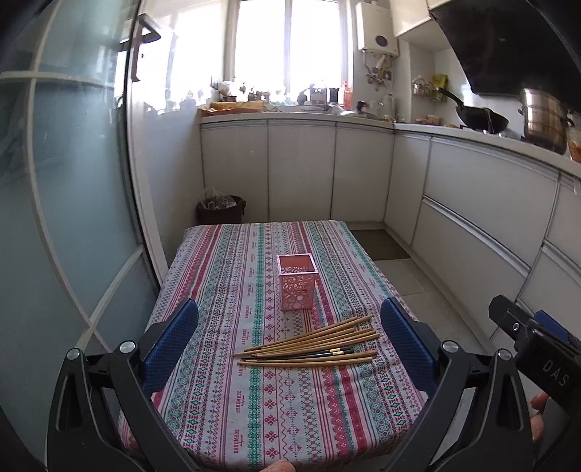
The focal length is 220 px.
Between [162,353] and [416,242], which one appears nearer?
[162,353]

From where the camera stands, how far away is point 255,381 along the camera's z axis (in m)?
0.319

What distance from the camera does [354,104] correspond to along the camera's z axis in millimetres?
1653

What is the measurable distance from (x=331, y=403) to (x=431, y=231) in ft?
3.371

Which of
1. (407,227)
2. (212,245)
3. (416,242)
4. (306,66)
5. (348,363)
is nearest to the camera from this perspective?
(348,363)

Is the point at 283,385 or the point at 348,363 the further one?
the point at 348,363

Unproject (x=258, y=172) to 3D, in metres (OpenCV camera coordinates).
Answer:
(-0.199, -0.388, 1.334)

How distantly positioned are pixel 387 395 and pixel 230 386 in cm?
26.6

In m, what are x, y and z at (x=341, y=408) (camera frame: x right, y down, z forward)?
(0.081, 0.270, 0.270)

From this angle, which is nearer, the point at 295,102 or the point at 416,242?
the point at 416,242

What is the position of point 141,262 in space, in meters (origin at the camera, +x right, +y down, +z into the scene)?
(-0.355, 0.061, 0.446)

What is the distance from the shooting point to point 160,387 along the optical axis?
65 mm

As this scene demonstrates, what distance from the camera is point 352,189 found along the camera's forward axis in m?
1.434

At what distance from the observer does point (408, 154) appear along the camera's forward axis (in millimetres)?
1151

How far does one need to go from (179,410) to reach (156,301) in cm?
29.7

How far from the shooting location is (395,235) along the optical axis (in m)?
1.444

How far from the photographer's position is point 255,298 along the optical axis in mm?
520

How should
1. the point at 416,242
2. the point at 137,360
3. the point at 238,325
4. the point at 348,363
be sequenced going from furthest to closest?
the point at 416,242 → the point at 238,325 → the point at 348,363 → the point at 137,360

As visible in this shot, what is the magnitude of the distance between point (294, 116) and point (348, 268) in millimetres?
989

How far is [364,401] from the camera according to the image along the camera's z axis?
10.85 inches

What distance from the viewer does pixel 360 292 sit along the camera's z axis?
53.6 cm

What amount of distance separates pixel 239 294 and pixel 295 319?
0.158 meters

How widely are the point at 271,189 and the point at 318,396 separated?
123.8 centimetres
